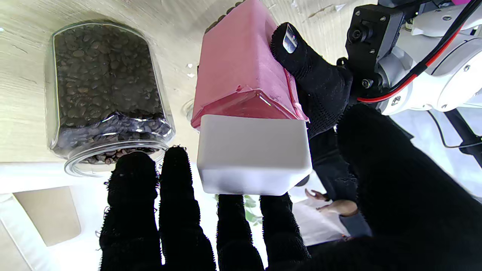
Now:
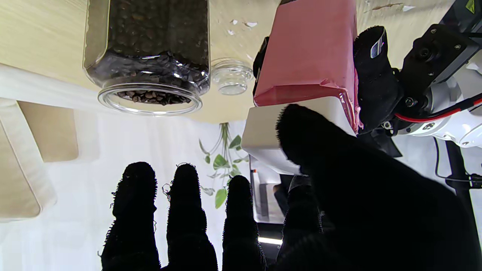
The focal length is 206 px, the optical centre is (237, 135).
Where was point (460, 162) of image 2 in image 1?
[466, 127]
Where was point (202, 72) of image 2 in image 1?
[158, 119]
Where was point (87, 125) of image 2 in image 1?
[85, 197]
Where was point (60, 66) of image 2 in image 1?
[47, 149]
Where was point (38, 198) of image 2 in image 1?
out of view
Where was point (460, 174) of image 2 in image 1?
[471, 138]
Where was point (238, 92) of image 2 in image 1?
hidden
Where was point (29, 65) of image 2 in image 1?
[19, 157]
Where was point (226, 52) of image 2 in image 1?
[194, 92]
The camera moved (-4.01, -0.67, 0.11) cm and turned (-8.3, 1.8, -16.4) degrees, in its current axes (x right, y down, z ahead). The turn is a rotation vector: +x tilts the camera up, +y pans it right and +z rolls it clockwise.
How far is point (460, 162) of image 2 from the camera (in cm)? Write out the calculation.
In image 1: (466, 127)
Lens distortion: too large to triangulate
Estimated depth ≈ 66.2 cm
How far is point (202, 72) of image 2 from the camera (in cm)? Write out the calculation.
In image 1: (158, 119)
Lens distortion: small
Without the rotation = (158, 119) rotated by (8.3, -1.8, 16.4) degrees = (160, 65)
Parallax in x = 160 - 202 = -42 px
Pixels from centre = 160 - 237 = -77 px
Depth = (focal length × move right - pixels from centre × move ahead) / parallax = (206 × (-4.01) - (-77) × 0.11) / (-42) = (-826.06 - (-8.47)) / (-42) = -817.59 / (-42) = 19.5 cm
